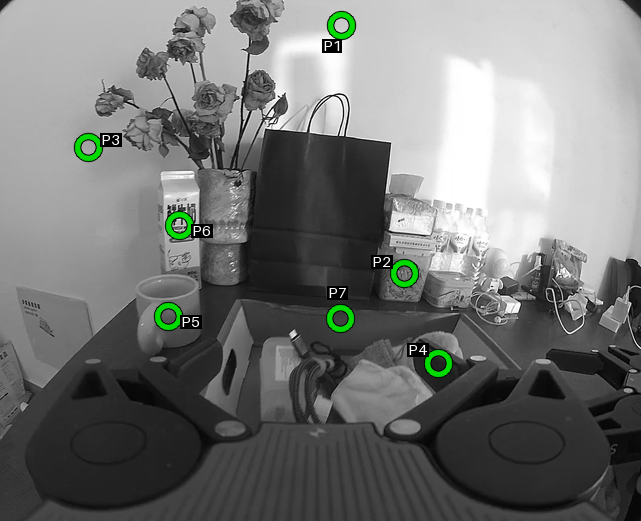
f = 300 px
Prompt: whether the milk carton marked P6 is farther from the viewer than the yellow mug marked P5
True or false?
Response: true

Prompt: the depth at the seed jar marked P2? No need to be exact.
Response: about 0.62 m

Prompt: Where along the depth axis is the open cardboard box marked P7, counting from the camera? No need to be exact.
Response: about 0.40 m

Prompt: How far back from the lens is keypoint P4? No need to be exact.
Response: about 0.11 m

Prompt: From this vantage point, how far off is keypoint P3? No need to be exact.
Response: about 0.60 m

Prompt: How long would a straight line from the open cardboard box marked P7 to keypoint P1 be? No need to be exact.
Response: about 0.68 m

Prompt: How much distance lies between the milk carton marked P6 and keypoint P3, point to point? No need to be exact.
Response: about 0.46 m

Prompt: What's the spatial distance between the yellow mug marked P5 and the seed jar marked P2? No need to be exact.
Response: about 0.47 m

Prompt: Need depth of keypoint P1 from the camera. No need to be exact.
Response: about 0.56 m

